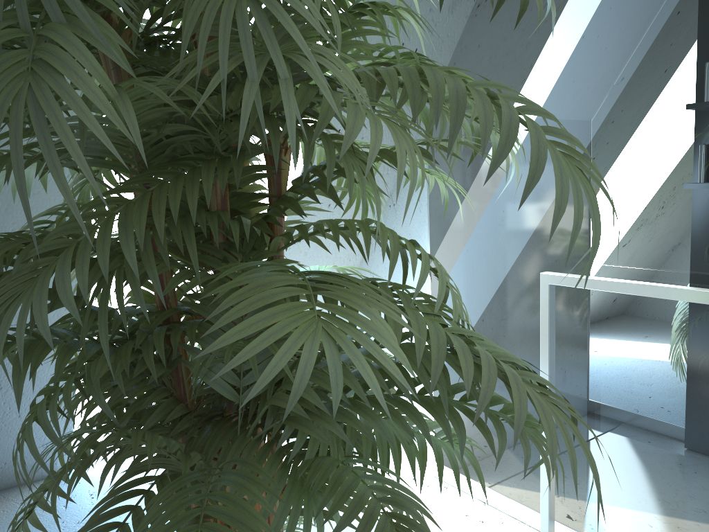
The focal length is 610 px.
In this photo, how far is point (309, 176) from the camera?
0.85m

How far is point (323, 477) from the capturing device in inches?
26.6

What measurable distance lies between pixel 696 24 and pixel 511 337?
101cm

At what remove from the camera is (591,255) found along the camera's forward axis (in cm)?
54

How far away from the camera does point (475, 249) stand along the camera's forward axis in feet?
6.76

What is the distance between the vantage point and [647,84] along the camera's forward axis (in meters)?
1.53

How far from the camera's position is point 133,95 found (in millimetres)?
581

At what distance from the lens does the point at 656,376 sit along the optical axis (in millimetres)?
1595

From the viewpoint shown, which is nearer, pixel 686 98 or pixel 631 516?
pixel 686 98

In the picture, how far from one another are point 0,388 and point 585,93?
6.68ft

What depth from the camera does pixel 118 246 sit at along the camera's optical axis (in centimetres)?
78

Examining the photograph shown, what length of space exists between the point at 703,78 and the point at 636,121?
0.18 meters

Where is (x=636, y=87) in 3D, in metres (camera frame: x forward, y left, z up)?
(1.55, -0.71, 0.45)

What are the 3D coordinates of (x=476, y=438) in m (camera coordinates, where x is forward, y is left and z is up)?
(2.16, -0.43, -0.61)

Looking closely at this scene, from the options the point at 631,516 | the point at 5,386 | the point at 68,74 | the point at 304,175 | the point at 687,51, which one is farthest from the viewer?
the point at 5,386

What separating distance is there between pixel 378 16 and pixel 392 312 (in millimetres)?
524

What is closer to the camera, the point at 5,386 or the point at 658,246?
the point at 658,246

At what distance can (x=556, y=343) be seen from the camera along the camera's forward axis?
6.03ft

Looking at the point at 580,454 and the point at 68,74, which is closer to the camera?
the point at 68,74

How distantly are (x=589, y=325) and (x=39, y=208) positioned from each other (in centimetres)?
155

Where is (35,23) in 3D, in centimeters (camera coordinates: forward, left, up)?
(86, 45, 34)

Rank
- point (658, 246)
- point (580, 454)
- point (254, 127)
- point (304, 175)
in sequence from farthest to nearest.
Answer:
1. point (580, 454)
2. point (658, 246)
3. point (254, 127)
4. point (304, 175)

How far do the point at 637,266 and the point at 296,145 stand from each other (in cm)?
124
